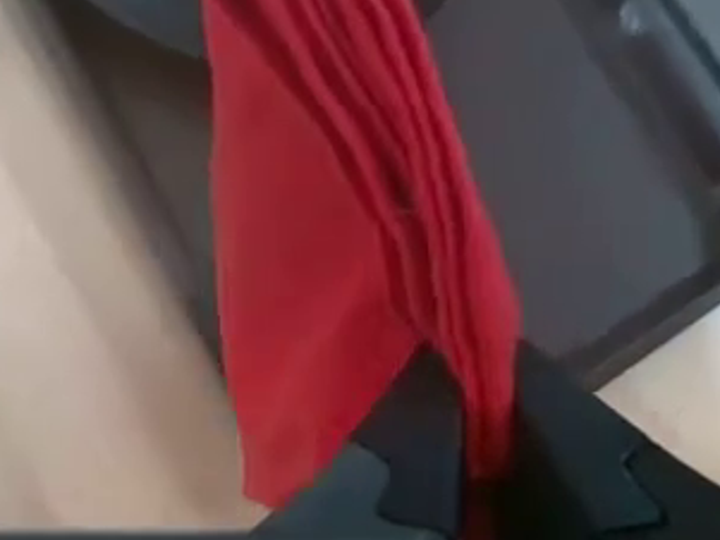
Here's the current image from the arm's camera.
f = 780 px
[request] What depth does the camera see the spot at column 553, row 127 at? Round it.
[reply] It's 18in away.
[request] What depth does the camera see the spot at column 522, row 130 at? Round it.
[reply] It's 18in away.
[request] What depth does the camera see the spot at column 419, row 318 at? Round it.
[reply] It's 4in away.
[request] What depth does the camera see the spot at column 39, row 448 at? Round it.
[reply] It's 12in away.
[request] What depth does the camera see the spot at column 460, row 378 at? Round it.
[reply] It's 4in away.
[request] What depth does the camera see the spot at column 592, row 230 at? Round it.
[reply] It's 17in away.
